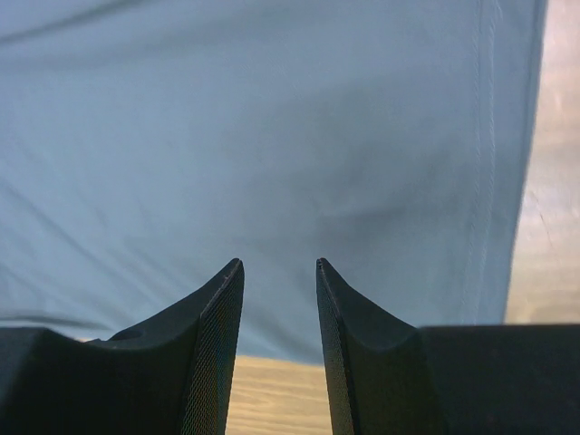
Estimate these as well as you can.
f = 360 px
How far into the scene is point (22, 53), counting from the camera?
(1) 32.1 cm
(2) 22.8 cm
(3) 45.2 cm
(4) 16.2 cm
2
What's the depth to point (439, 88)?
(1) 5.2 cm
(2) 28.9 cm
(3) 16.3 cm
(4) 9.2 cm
3
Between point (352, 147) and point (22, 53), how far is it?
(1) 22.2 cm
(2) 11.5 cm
1
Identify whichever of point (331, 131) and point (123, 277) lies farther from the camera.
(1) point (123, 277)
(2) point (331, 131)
1
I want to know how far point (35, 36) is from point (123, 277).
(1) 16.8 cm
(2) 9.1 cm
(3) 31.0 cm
1
